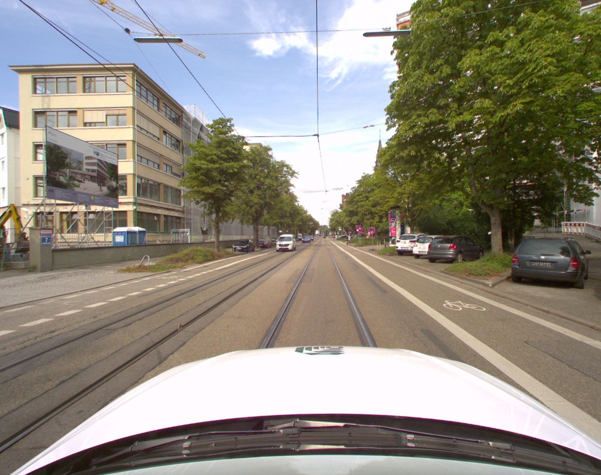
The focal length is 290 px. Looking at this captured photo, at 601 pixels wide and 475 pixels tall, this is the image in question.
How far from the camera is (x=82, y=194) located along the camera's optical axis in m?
17.0

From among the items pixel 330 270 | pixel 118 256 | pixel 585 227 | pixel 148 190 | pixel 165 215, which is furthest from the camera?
pixel 165 215

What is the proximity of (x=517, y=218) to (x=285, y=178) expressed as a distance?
24.3m

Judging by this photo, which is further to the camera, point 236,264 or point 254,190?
point 254,190

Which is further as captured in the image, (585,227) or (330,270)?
(585,227)

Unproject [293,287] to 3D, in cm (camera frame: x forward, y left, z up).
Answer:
(880, 19, -146)

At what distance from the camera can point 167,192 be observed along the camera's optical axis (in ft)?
141

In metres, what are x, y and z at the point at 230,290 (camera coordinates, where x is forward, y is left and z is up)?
(8.49, 1.96, -1.48)

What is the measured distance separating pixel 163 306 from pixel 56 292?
5.44 m

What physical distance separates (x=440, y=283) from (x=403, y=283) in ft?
3.80

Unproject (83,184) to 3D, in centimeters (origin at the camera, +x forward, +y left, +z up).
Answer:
(1708, 1203, 295)

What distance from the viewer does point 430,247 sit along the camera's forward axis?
1539 cm

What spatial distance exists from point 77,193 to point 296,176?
2382 centimetres

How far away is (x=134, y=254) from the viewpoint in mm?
20546

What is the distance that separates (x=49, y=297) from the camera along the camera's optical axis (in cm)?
880

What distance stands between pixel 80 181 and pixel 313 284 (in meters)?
15.2

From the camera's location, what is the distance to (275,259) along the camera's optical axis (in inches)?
788

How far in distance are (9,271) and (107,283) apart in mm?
6711

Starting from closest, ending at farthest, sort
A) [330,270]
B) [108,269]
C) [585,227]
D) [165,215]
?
[330,270] < [108,269] < [585,227] < [165,215]

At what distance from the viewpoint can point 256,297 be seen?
24.4 ft

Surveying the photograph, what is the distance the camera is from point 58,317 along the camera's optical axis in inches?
244

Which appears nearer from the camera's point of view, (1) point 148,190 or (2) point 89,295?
(2) point 89,295

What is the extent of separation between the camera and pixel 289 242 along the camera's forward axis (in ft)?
99.5
